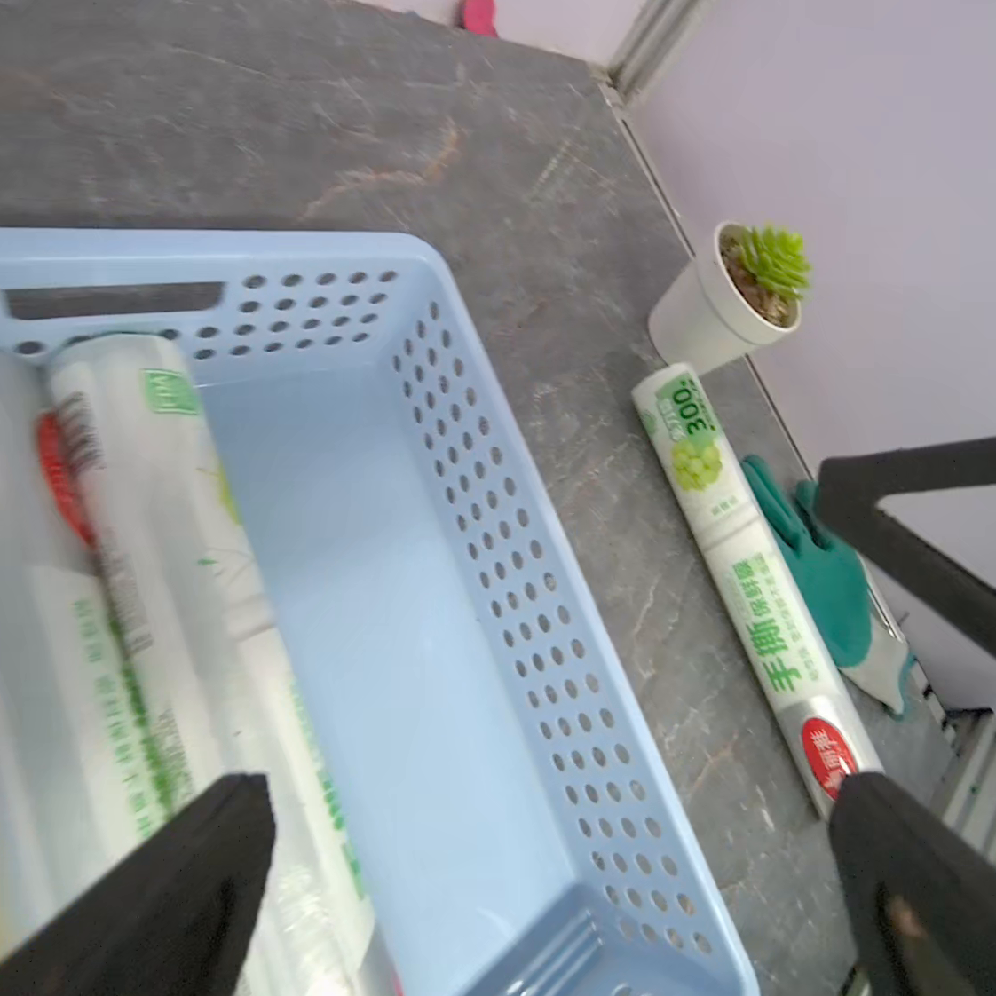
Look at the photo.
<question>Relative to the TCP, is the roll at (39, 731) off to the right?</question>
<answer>No.</answer>
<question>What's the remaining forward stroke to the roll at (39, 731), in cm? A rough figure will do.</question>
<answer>6 centimetres.</answer>
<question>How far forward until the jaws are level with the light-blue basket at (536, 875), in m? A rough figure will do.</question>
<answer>0.11 metres.</answer>
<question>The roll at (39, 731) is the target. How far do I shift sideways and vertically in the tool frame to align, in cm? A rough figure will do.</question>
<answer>15 centimetres left, 6 centimetres down.</answer>
